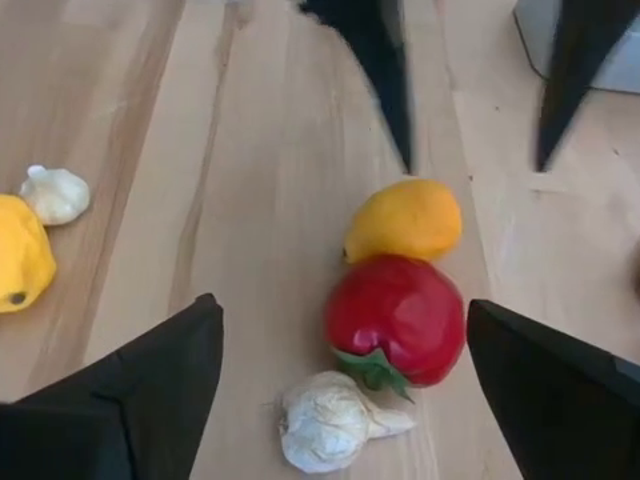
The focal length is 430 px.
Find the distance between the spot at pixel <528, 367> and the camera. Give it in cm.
8.2 centimeters
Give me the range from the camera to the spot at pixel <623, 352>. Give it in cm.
26.8 centimeters
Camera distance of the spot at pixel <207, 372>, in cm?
9.0 centimeters
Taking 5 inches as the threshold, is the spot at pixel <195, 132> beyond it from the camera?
Yes
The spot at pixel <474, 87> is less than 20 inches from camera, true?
Yes
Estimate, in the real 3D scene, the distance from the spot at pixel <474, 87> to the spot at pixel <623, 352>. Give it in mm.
234 millimeters
